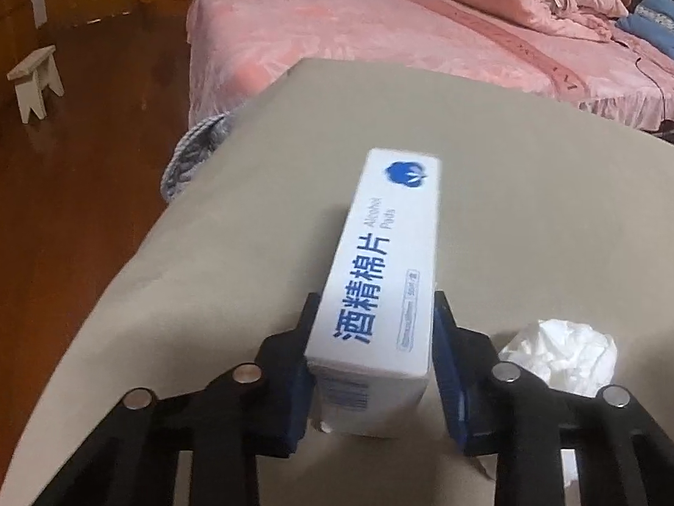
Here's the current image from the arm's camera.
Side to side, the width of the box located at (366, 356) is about 3.1 cm.
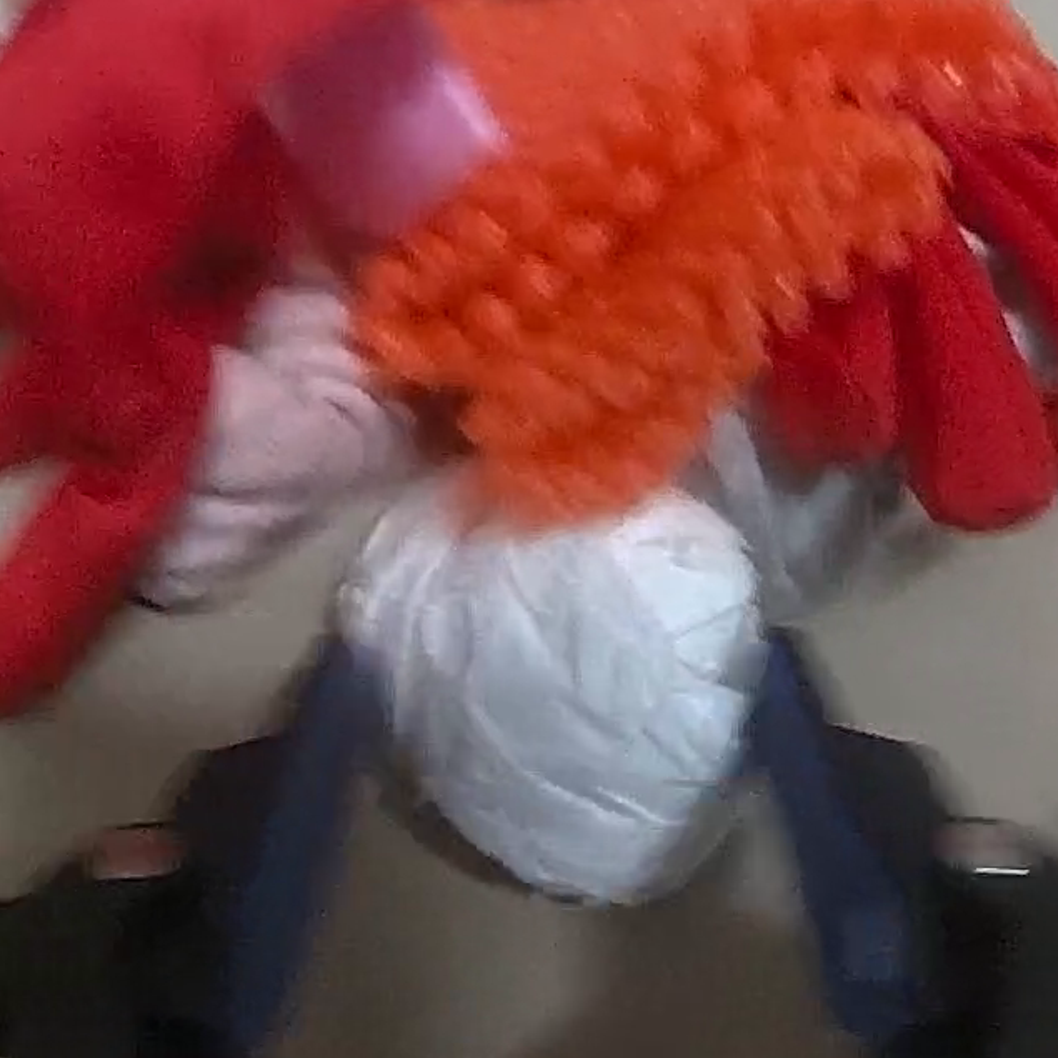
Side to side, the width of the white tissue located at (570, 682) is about 4.2 cm.
